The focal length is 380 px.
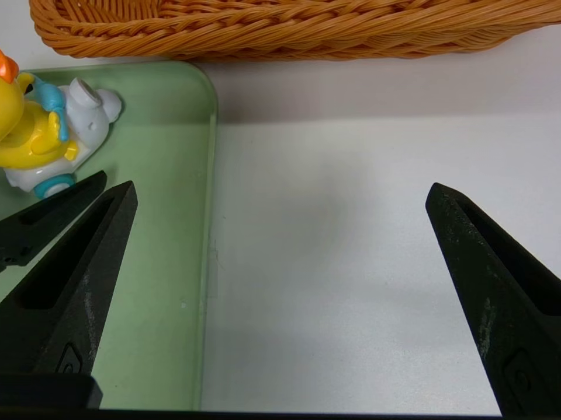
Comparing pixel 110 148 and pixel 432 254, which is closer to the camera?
pixel 432 254

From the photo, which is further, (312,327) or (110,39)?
(312,327)

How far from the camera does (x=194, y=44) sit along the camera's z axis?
0.174 m

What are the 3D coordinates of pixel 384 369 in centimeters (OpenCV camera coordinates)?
(5.9, 9.1, 22.1)

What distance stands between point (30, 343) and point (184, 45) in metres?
0.150

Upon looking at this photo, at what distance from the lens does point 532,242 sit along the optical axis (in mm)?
227

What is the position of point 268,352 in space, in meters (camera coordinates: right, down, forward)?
(-0.008, 0.086, 0.228)

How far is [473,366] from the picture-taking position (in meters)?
0.217

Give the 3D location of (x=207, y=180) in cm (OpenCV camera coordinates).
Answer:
(-4.9, -1.9, 24.9)

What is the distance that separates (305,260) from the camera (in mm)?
237

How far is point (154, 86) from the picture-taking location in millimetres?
262

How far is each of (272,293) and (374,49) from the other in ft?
0.522

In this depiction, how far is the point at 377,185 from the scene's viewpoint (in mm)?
241

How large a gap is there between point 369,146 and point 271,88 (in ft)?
0.252

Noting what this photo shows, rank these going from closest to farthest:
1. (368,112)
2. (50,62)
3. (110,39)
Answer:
(110,39)
(368,112)
(50,62)

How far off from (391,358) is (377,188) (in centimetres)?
10.0

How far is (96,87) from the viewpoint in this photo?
26.8 centimetres

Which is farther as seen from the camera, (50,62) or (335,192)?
(50,62)

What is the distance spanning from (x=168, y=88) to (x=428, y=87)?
0.565ft

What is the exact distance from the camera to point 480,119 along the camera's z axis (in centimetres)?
24.3

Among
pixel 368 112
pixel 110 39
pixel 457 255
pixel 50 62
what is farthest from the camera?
pixel 50 62

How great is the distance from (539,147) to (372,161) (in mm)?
96

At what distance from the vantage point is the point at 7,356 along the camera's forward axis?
2.44 inches
